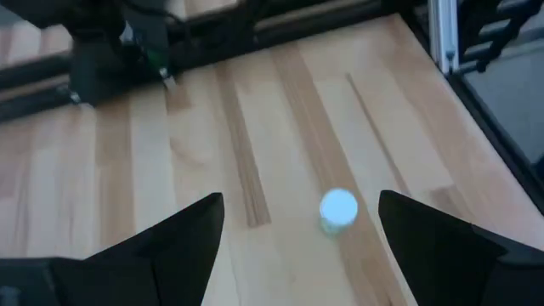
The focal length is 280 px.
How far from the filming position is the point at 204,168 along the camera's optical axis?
292 millimetres

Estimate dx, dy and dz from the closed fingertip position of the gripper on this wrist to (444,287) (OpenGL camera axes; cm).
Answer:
(3.4, -1.5, 3.9)

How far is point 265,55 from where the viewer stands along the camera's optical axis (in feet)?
1.17

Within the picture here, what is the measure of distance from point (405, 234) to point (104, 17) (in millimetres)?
347

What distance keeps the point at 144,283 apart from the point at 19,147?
39.5 centimetres

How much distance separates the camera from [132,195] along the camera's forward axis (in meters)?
0.29

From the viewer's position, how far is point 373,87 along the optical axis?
0.32 meters

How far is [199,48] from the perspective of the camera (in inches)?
13.64

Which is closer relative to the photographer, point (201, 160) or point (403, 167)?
point (403, 167)

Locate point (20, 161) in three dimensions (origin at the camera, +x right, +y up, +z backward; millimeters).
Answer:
(-298, -7, -320)

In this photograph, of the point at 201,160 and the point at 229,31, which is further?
the point at 229,31

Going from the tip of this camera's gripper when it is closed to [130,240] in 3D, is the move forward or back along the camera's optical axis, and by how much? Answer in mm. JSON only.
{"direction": "back", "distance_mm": 42}

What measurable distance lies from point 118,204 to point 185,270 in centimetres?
25.2

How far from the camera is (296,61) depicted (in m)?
0.35

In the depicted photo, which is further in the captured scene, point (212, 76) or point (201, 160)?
point (212, 76)

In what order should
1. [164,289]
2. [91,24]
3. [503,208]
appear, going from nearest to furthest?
[164,289]
[503,208]
[91,24]

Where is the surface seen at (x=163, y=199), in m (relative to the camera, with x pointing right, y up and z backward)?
(-0.114, -0.045, -0.281)

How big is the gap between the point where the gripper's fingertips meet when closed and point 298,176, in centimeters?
16.9

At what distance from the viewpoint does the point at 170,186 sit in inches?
11.28

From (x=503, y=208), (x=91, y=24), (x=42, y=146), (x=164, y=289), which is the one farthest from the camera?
(x=42, y=146)

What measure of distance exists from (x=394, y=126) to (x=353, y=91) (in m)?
0.06

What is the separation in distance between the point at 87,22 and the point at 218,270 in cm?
28.6

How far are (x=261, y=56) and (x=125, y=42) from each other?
0.532ft

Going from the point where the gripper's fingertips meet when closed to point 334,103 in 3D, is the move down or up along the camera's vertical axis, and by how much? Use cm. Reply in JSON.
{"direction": "up", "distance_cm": 7.9}

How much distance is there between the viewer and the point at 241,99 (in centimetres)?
32.8

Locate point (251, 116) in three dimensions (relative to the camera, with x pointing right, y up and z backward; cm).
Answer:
(-2.7, 4.4, -31.6)

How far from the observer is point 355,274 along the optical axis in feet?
0.77
